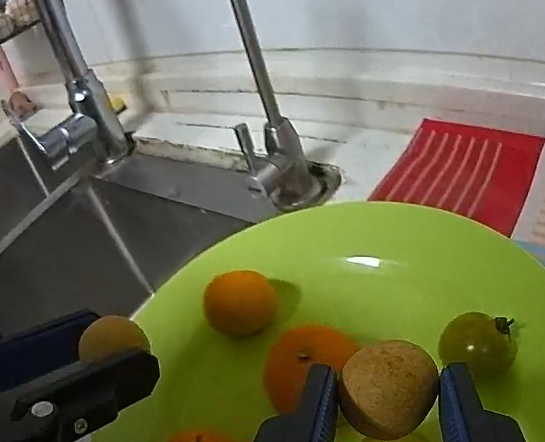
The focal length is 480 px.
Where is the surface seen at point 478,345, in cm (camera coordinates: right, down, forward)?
(7.6, 4.7, 16.1)

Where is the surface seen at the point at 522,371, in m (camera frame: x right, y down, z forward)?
(0.095, 0.059, 0.159)

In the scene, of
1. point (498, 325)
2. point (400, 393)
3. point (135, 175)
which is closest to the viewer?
point (400, 393)

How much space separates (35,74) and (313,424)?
0.922m

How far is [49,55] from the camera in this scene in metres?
0.724

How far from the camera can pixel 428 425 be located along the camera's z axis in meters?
0.151

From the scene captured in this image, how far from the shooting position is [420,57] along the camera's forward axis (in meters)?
0.314

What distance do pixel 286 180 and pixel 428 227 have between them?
0.121 metres

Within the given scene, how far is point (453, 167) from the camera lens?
0.911 ft

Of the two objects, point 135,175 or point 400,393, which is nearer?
point 400,393

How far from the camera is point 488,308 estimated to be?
0.188 meters

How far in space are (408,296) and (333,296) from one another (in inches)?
1.47

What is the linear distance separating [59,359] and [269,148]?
0.203m

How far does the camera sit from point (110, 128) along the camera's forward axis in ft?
1.621

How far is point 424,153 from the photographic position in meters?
0.293

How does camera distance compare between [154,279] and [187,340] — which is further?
[154,279]

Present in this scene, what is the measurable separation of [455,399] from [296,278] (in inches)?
6.18

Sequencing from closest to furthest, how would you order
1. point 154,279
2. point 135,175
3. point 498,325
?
point 498,325 → point 154,279 → point 135,175

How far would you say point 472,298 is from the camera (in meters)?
0.195

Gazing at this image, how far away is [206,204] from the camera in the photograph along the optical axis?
382 mm

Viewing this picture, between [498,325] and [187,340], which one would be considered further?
[187,340]

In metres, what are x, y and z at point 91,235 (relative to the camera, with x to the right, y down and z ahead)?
(-0.169, 0.011, 0.419)

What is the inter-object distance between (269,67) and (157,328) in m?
0.260
